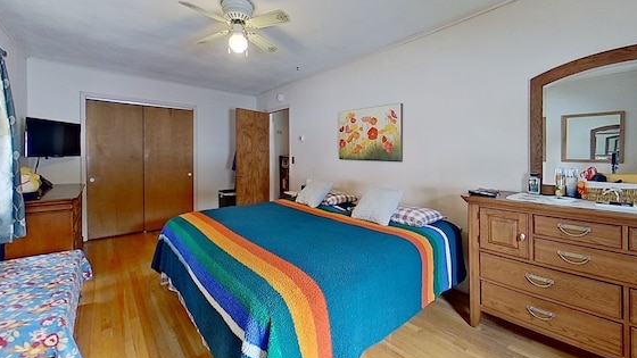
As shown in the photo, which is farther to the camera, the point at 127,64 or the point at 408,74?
the point at 127,64

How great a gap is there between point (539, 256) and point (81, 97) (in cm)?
529

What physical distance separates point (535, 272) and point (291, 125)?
363 cm

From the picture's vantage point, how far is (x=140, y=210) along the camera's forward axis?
4.44 metres

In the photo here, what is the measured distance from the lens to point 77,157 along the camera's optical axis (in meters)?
3.86

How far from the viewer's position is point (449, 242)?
7.79 feet

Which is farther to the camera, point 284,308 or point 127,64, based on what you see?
point 127,64

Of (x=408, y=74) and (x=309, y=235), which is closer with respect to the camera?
(x=309, y=235)

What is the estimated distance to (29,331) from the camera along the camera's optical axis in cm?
123

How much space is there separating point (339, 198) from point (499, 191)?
5.00 feet

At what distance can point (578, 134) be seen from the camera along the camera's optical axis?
6.96ft

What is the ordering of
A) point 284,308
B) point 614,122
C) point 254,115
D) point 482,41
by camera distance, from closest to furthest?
point 284,308
point 614,122
point 482,41
point 254,115

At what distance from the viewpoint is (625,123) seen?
1.95m

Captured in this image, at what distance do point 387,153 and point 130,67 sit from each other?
355 centimetres

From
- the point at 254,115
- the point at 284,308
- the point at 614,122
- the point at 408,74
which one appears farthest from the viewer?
the point at 254,115

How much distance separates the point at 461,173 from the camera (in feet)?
8.88

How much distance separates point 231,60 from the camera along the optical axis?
140 inches

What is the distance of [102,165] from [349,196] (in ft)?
11.8

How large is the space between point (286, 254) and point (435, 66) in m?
2.32

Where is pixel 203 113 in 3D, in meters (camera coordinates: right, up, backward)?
(-2.02, 1.14, -4.94)

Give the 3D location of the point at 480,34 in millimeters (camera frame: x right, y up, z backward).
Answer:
(1366, 1221, -2536)

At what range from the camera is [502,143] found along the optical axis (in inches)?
96.2

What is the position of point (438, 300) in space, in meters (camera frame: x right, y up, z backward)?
(1.06, -1.09, -2.59)
